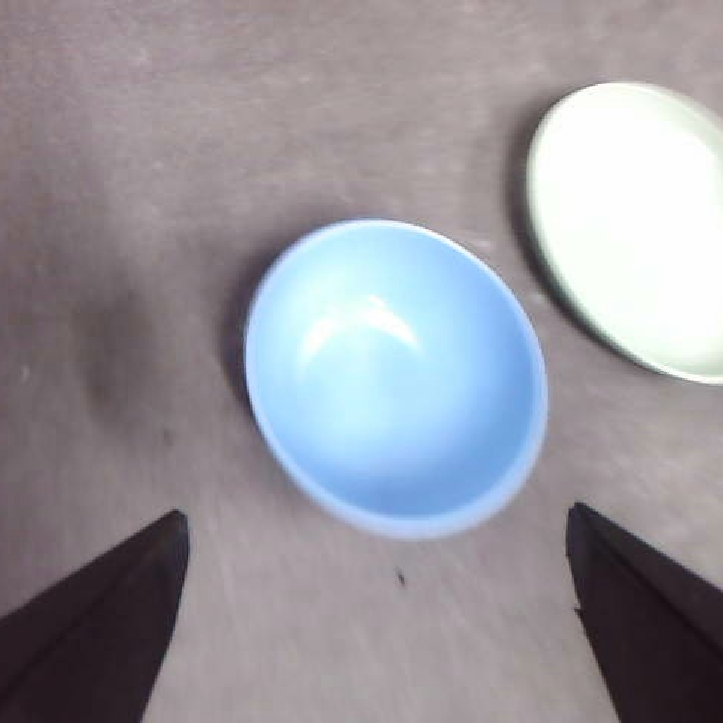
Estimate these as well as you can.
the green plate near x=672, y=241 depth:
441 mm.
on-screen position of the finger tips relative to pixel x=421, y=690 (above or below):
Above.
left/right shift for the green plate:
186 mm to the right.
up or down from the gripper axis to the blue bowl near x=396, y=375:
Down.
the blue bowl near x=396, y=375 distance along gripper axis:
209 mm.
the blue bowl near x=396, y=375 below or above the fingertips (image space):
Above.
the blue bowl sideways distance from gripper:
7 mm to the right.
